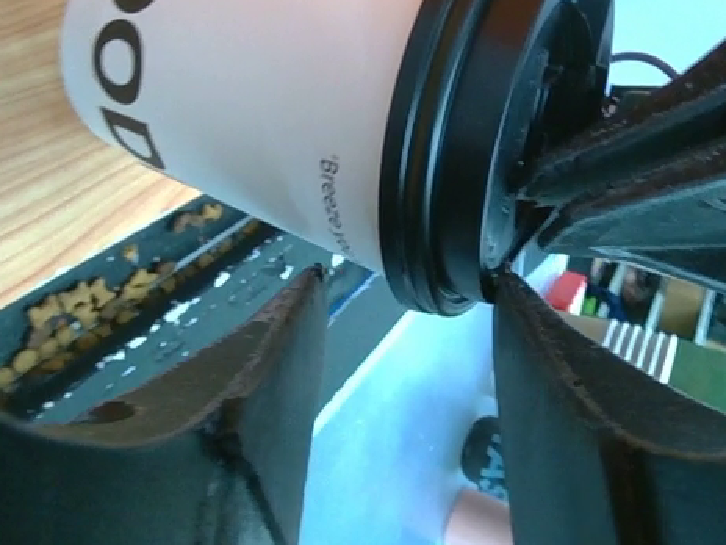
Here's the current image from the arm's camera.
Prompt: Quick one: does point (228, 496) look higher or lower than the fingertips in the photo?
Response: Lower

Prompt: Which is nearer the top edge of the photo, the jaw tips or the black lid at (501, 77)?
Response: The black lid at (501, 77)

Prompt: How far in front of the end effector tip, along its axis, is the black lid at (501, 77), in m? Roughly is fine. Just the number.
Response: 0.01

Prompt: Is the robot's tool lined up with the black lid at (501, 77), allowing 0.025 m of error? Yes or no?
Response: No

